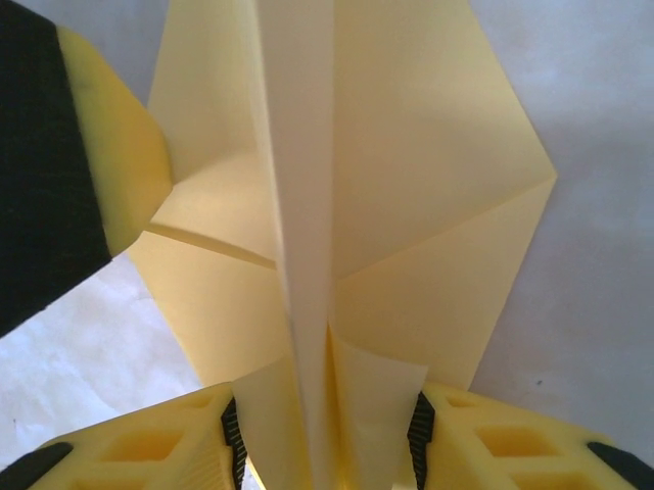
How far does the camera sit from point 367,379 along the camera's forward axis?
88mm

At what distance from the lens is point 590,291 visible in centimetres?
7.8

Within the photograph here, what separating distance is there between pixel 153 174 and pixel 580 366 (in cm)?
9.7

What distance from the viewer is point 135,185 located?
0.071 metres

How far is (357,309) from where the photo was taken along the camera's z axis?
95mm

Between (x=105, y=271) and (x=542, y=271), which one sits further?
(x=105, y=271)

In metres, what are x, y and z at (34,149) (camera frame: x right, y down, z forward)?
(-0.041, -0.014, 0.056)

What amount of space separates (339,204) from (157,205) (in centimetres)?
4.0

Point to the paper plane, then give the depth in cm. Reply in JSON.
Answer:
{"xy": [409, 153], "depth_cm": 8.7}

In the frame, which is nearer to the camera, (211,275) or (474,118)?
(474,118)

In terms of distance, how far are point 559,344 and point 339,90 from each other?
71 millimetres

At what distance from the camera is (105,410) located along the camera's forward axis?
0.442 feet

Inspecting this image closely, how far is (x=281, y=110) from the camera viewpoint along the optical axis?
9.1 centimetres

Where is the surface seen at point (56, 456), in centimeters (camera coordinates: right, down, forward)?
(-4.1, 3.2, 6.1)

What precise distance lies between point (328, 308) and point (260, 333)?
0.020m

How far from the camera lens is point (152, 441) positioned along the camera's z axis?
7.1 centimetres

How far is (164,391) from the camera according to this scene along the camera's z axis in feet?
0.406

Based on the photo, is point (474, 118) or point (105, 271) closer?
point (474, 118)
